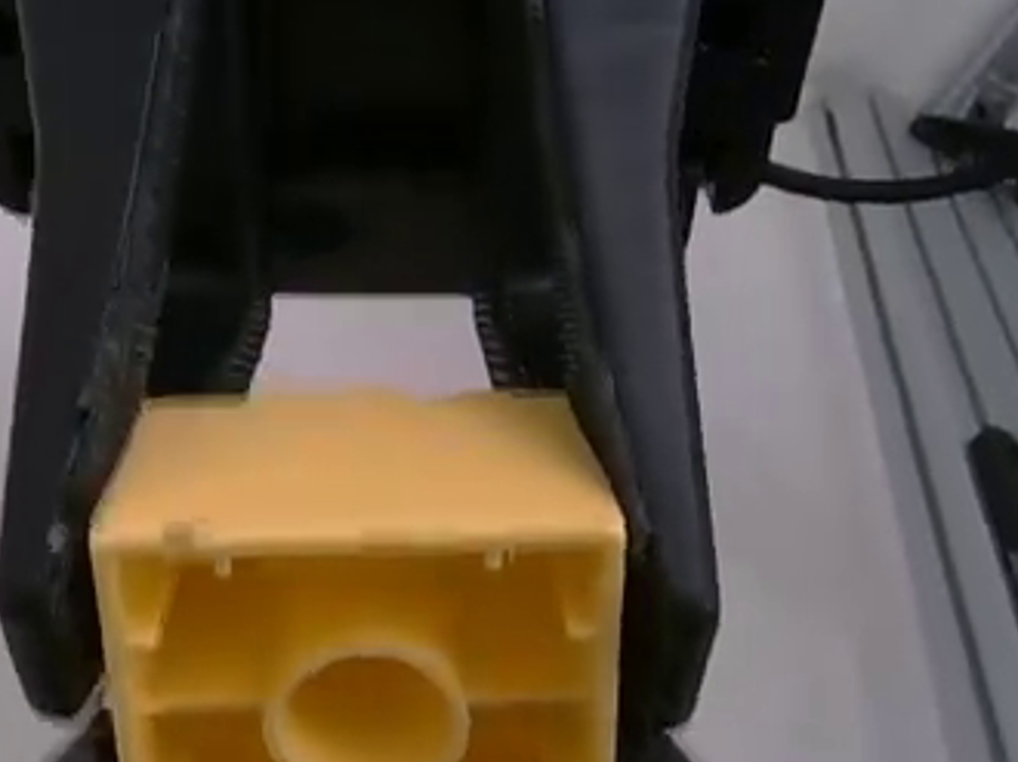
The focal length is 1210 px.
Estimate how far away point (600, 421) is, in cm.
8.2
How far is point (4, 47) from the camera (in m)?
0.144
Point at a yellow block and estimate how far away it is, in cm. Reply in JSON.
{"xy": [362, 587], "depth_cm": 7.7}
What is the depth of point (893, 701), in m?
0.424
